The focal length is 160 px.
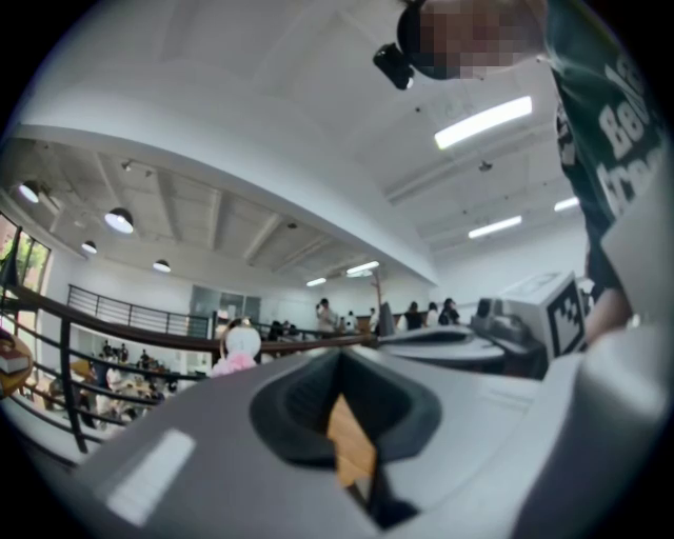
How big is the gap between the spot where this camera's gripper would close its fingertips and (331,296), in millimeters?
7004

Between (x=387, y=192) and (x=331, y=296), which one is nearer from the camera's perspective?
(x=387, y=192)

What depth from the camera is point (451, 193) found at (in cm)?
274.1

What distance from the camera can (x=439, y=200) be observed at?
9.833 ft

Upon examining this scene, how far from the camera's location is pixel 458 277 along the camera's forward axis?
13.386ft

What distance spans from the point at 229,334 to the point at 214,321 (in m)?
5.77

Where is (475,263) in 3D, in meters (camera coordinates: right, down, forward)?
(4.026, -0.185, 3.810)

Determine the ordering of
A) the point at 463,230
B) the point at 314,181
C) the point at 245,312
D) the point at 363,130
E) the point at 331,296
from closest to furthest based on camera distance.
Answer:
the point at 314,181 → the point at 363,130 → the point at 463,230 → the point at 245,312 → the point at 331,296

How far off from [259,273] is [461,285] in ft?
23.79

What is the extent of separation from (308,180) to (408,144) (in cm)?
183.7

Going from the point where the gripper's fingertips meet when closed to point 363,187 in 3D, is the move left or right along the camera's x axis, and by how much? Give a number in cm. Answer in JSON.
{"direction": "right", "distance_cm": 40.0}

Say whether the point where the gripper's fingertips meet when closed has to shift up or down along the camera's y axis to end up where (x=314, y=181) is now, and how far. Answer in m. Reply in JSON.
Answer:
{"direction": "up", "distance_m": 1.017}

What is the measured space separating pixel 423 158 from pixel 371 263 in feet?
10.77

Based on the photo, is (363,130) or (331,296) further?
(331,296)

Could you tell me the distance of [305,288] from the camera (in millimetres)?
7008

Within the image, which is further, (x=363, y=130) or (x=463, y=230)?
(x=463, y=230)

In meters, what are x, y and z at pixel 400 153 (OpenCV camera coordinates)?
(1.033, -1.938, 2.179)

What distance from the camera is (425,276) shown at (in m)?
3.52

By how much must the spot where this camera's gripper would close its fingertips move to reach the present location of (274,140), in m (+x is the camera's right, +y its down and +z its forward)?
(-0.670, -1.400, 1.202)

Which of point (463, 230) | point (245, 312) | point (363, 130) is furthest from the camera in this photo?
point (245, 312)

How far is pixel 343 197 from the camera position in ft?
6.21

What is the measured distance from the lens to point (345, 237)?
1.88m

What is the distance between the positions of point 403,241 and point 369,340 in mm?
2094

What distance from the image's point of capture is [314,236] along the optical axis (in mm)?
4406

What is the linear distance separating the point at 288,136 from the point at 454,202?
11.610 ft

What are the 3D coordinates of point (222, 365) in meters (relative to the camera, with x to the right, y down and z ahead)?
(-0.261, 0.217, 0.279)

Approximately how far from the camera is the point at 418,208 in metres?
3.31
